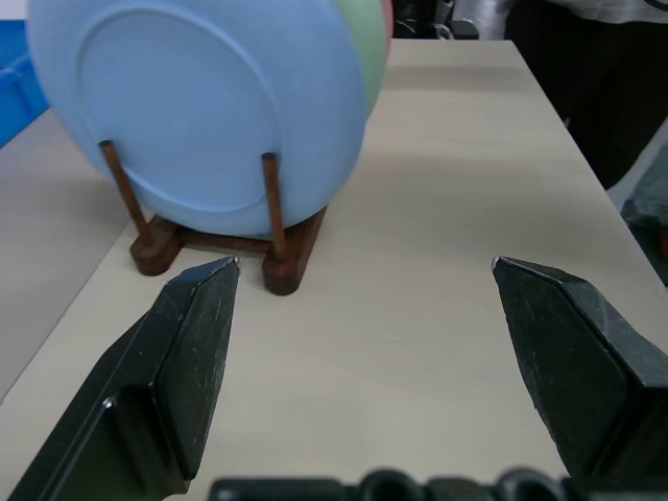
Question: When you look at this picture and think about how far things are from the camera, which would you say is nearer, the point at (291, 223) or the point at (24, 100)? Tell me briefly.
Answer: That's the point at (291, 223).

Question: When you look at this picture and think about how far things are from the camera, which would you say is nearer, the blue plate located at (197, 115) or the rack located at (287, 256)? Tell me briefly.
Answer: That's the blue plate.

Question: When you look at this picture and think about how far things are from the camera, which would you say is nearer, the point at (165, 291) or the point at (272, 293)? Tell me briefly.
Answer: That's the point at (165, 291).

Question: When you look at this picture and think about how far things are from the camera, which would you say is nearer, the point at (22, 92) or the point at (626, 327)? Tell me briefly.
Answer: That's the point at (626, 327).

